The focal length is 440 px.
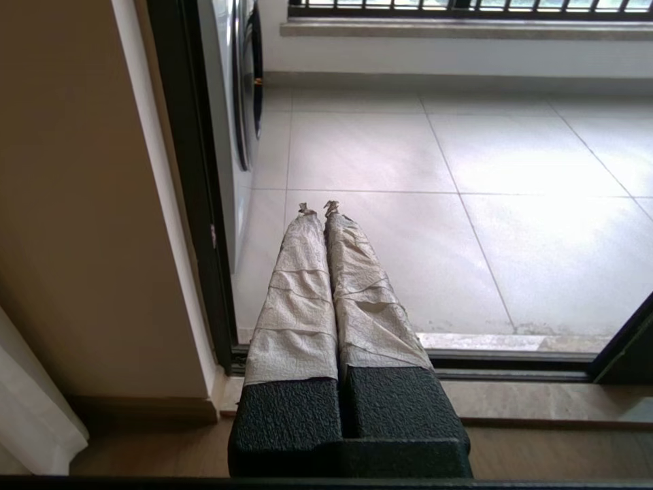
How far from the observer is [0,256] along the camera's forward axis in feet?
2.609

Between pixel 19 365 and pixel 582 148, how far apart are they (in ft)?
7.324

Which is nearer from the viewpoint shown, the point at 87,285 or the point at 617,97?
the point at 87,285

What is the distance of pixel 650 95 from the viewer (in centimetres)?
231.6

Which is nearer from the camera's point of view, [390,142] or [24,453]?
[24,453]

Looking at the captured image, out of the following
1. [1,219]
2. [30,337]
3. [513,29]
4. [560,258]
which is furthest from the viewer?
[513,29]

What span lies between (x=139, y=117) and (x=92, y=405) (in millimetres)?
956

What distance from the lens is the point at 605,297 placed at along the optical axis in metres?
1.459

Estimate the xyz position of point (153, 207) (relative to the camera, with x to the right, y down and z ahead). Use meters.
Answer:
(-0.268, -0.059, 0.659)

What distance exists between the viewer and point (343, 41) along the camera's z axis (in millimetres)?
2182

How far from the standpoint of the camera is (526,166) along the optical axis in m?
1.928

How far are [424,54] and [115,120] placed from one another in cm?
200.7

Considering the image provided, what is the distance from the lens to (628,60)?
2.339m

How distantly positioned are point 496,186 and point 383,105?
2.253 ft

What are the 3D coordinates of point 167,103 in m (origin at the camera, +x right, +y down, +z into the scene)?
(-0.236, -0.210, 0.635)

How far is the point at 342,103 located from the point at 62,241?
1687 mm

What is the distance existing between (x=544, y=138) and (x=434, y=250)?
0.916 metres

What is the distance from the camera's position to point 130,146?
58.2 cm

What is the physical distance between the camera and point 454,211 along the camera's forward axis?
171.8 cm

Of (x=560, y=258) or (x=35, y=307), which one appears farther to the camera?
(x=560, y=258)

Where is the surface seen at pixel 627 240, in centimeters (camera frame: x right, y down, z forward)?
(105.4, -1.5, 164.9)

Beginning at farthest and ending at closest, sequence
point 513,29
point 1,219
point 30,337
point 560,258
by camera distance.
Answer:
point 513,29 → point 560,258 → point 30,337 → point 1,219

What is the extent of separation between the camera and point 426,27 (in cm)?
215.1
